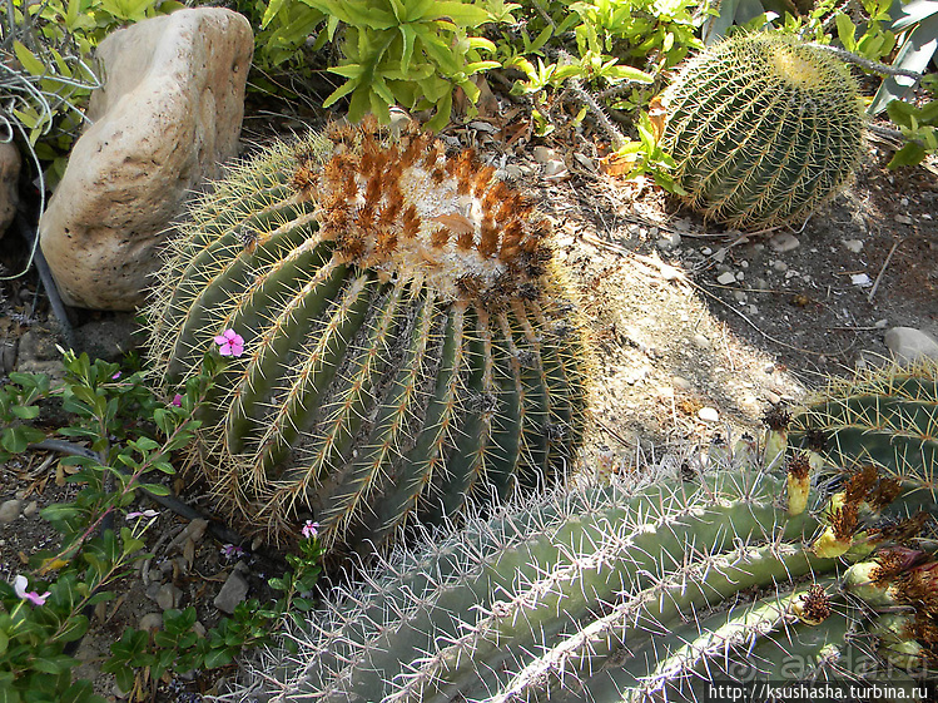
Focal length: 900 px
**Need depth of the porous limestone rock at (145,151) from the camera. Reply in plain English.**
The range from the camera to the porous limestone rock at (145,151) is 107.1 cm.

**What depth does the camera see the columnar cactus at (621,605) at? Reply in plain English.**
As far as I can tell, the columnar cactus at (621,605) is 74.0 cm from the camera.

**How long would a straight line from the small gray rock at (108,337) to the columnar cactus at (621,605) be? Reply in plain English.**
Between the small gray rock at (108,337) and the columnar cactus at (621,605), the distance is 80.4 cm.

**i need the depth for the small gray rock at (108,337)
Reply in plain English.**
The camera sees the small gray rock at (108,337) at a depth of 121.2 cm.

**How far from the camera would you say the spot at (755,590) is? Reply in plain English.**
The range from the camera to the spot at (755,590) is 76.6 cm.

